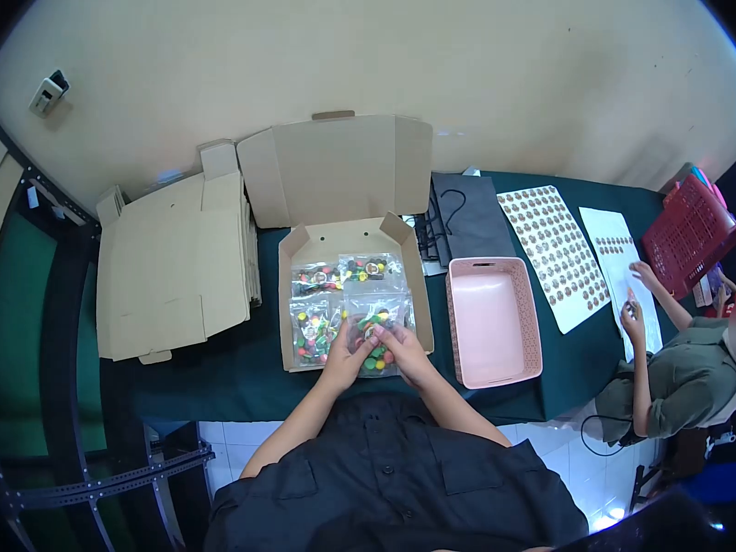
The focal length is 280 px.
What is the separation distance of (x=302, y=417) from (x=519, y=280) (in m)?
0.641

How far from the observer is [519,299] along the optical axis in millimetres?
700

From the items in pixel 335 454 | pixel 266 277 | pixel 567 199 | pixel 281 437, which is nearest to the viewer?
pixel 335 454

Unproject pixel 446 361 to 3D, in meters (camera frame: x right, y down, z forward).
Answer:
(0.197, 0.216, 0.670)

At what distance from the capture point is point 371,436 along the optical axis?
30.6 centimetres

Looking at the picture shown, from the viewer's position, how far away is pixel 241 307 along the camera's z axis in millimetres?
489

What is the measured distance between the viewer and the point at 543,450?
118.6cm

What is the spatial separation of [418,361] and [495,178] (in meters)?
0.708

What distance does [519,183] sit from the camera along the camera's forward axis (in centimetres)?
84.9

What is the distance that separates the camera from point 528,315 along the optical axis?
663mm

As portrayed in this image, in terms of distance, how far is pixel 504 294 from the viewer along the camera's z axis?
72.7 cm

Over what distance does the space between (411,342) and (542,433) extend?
148.3 centimetres

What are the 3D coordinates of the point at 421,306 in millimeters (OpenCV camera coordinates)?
(124, 70, 645)

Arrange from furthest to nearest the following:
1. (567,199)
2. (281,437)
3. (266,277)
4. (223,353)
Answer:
(567,199)
(266,277)
(223,353)
(281,437)

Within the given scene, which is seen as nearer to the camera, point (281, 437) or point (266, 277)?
point (281, 437)

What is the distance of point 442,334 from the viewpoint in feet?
2.317

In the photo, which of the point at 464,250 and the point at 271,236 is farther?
the point at 271,236

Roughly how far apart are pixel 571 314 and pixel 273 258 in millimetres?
894

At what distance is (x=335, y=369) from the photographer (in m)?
0.427

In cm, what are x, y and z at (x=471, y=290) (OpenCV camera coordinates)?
(28.8, 4.1, 74.5)

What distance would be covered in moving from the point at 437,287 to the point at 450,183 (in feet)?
1.060

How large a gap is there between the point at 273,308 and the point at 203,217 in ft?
0.968
